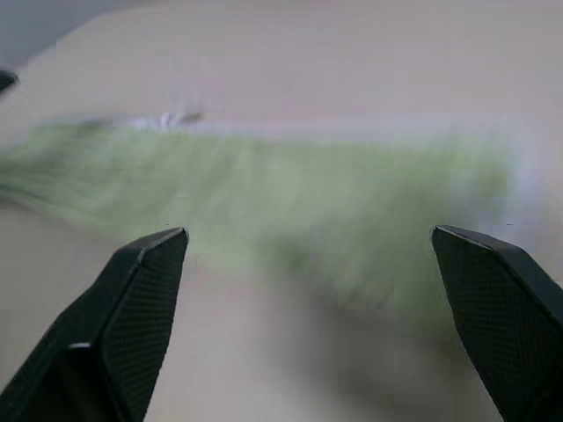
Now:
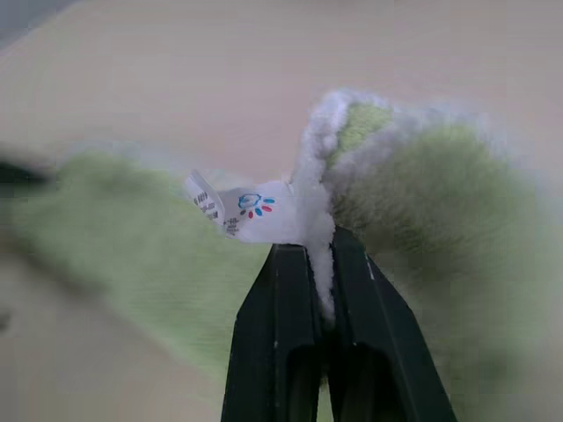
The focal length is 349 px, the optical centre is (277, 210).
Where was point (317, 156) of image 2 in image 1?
moved
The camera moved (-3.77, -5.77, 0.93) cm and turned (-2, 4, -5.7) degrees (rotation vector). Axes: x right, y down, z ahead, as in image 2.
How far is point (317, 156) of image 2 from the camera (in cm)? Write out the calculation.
Same point in image 1: it moved, so can't triangulate
Depth by eye ≈ 9.4 cm
